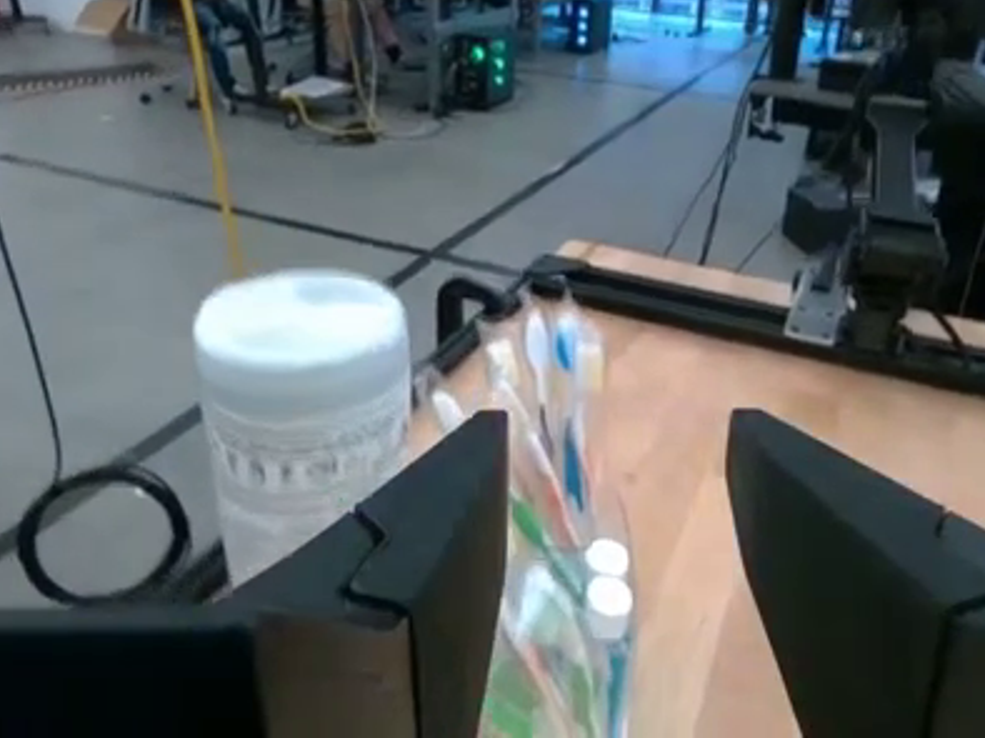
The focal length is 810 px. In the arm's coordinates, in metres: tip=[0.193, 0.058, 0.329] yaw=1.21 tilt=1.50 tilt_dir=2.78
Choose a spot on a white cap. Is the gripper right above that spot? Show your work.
White cap: at (608, 609)
Spot straight below the gripper: below the picture
Offset right in the picture ~ 0.033 m
Offset up in the picture ~ 0.206 m
Picture right, in the arm's axes = (cos(yaw), sin(yaw)) = (cos(1.21), sin(1.21)) = (0.353, 0.936)
Picture up, in the arm's axes = (-sin(yaw), cos(yaw)) = (-0.936, 0.353)
Move = offset right * picture right + offset up * picture up = 0.033 * (0.353, 0.936) + 0.206 * (-0.936, 0.353) = (-0.181, 0.104) m
Target = tip + move = (0.193, 0.058) + (-0.181, 0.104) = (0.012, 0.162) m
Length of the move = sqrt((-0.181)**2 + 0.104**2) = 0.209 m
Lined up (within 0.02 m)? 0.209 >= 0.02, so no
